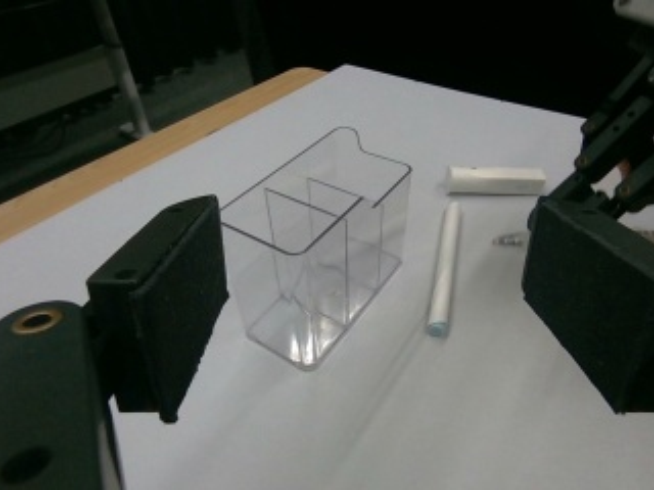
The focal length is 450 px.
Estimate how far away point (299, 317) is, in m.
0.255
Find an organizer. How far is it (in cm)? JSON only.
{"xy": [309, 303], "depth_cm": 24.5}
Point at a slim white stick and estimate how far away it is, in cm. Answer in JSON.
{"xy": [444, 276], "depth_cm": 32.9}
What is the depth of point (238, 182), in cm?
45.4
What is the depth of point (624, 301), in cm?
8.0
